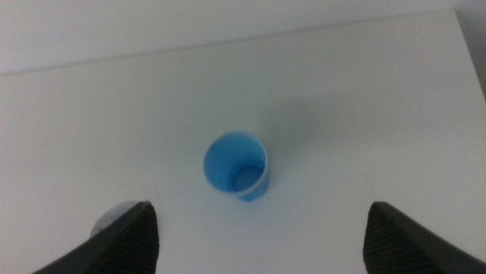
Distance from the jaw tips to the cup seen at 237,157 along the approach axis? 10.7 in
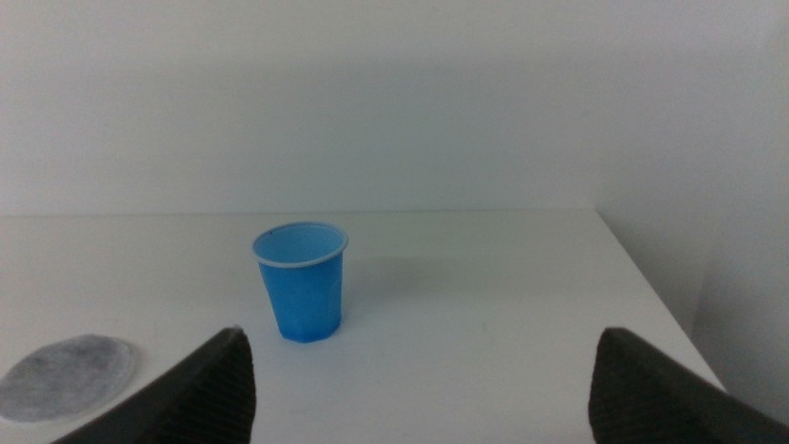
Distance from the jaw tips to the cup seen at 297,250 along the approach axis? 12.3 in
